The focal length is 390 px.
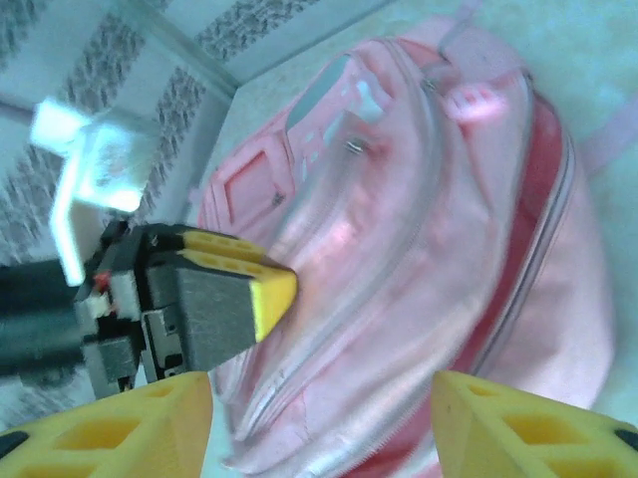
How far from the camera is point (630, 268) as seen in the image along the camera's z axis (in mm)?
228

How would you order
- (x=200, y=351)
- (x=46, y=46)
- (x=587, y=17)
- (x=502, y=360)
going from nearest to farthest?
(x=200, y=351), (x=502, y=360), (x=587, y=17), (x=46, y=46)

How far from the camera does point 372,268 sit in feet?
0.665

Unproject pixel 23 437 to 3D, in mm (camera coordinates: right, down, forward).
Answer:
(-48, 31, 63)

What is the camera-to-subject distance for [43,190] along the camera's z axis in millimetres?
576

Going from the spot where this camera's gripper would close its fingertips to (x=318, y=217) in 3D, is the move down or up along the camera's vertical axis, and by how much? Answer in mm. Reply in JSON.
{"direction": "up", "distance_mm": 49}

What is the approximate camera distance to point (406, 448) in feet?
0.690

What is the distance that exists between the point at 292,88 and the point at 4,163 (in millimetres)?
427

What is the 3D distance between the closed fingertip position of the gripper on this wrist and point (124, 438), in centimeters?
4.3

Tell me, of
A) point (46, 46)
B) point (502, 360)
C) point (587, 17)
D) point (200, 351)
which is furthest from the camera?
point (46, 46)

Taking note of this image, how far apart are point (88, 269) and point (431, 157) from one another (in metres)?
0.186

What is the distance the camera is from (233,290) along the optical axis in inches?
7.23

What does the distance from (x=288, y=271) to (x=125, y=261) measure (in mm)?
82

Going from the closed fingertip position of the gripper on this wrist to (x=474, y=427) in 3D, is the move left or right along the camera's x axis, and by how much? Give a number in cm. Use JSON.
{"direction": "right", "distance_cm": 2.7}

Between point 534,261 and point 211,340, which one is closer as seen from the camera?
point 211,340

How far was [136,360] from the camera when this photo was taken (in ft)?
0.543

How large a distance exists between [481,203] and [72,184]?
0.199 meters

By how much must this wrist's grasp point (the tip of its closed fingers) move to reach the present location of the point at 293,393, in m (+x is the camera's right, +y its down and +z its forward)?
(-0.014, 0.043, 0.109)

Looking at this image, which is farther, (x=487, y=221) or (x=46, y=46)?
(x=46, y=46)

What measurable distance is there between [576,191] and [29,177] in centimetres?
66.8

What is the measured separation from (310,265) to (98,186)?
0.109m

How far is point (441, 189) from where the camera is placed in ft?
0.714

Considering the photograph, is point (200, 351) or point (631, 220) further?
point (631, 220)

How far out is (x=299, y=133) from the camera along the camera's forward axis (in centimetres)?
41.2

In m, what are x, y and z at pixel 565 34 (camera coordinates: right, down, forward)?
(0.206, -0.175, 0.324)

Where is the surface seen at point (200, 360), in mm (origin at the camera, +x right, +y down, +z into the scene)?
(-57, 56, 187)

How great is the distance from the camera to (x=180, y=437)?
7.4 cm
